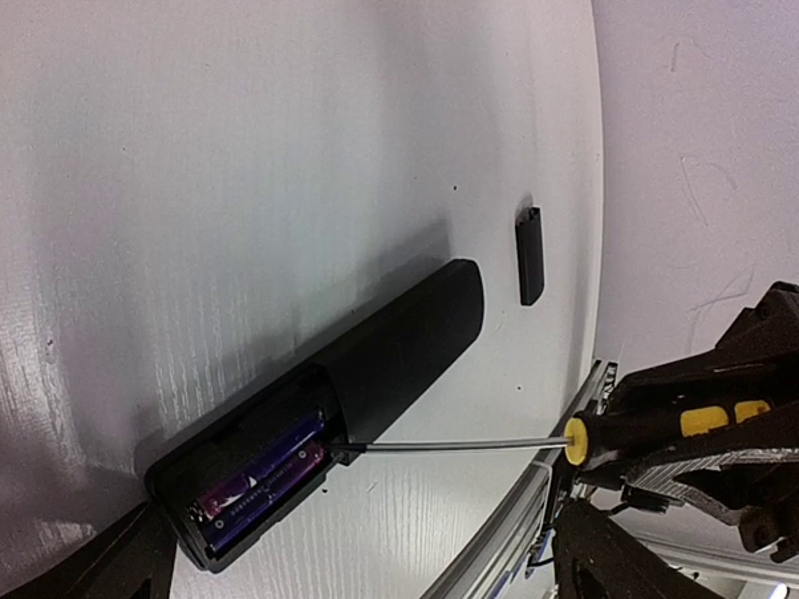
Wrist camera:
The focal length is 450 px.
Horizontally, the purple battery at pixel <219, 531> is offset from the gripper to the left.
The TCP, moving up or down in the tool frame to center on the purple battery at pixel <219, 531>, needs to go 0.4 cm down.
